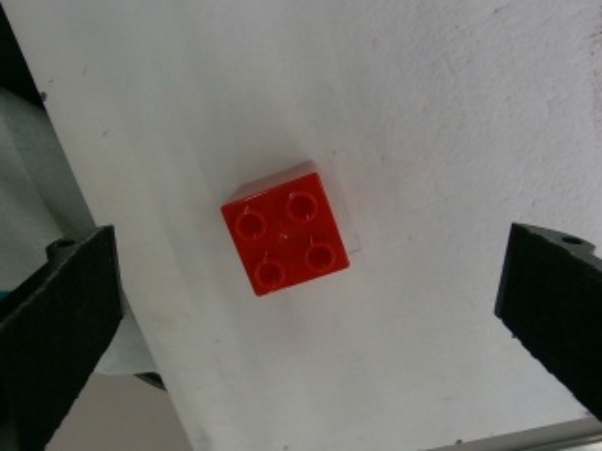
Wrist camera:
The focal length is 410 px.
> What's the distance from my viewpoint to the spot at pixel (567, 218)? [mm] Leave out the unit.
167
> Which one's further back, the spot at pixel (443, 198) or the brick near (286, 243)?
spot at pixel (443, 198)
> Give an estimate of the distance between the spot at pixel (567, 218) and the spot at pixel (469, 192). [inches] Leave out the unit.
1.6
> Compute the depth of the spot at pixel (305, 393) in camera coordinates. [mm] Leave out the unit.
180
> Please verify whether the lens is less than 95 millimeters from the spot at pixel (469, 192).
no
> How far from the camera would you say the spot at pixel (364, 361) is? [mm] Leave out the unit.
177
